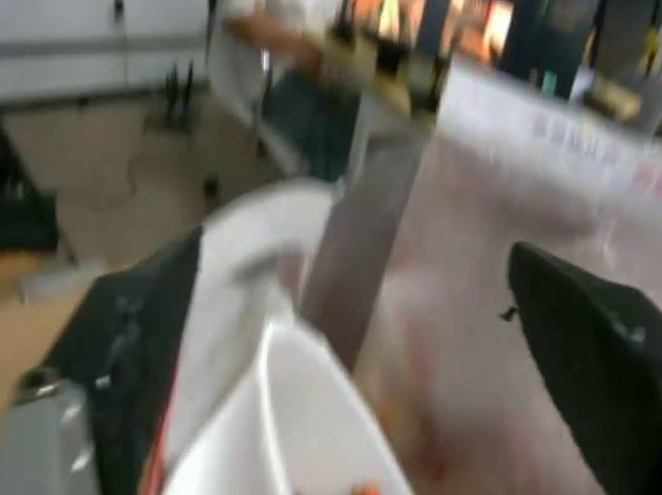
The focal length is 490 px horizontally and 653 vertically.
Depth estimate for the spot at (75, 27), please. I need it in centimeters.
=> 245.8 centimeters
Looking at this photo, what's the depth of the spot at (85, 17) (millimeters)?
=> 2473 millimeters
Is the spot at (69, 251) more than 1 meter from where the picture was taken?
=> yep
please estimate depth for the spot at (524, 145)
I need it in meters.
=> 0.361 meters
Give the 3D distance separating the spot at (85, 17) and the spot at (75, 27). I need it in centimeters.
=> 6.4 centimeters
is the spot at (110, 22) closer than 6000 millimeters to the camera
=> yep
